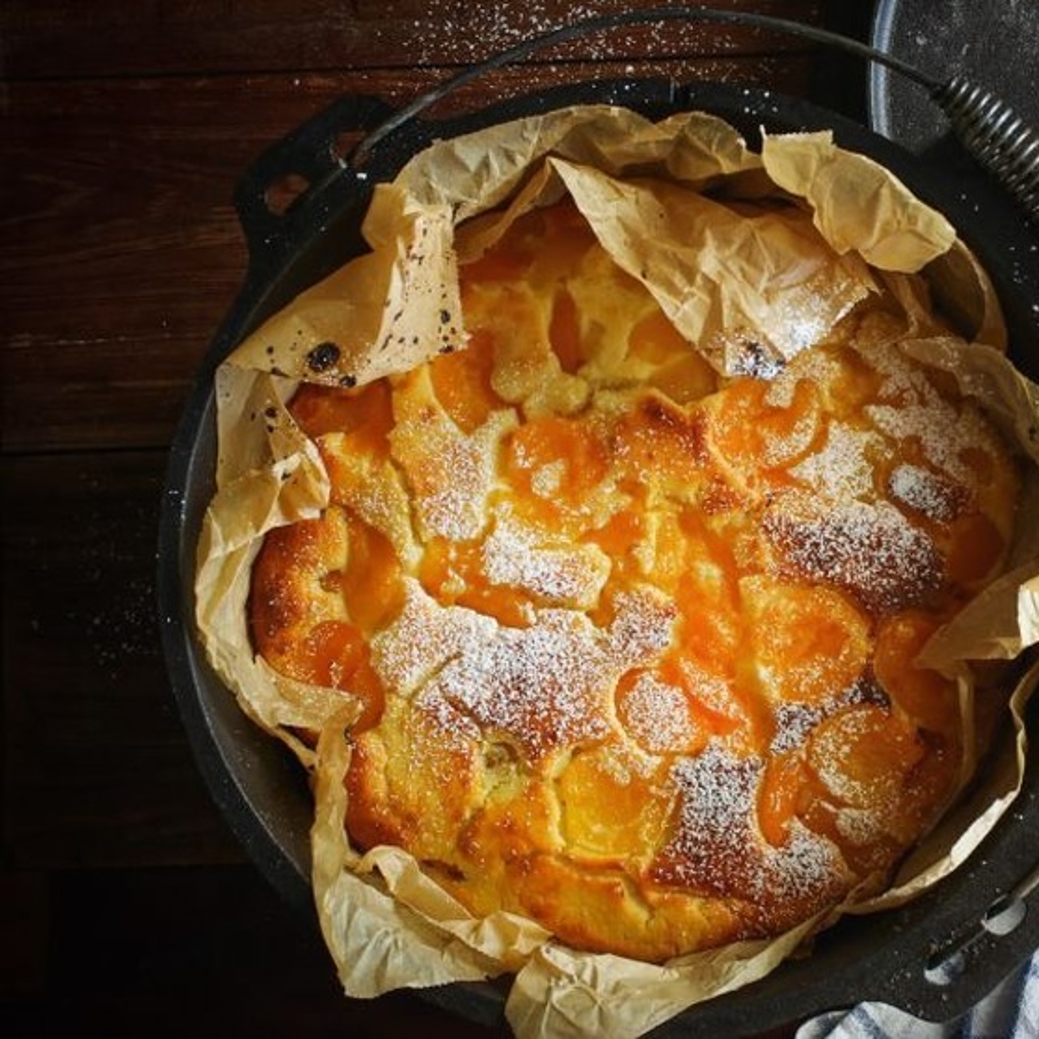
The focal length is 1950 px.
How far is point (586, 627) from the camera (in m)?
0.682
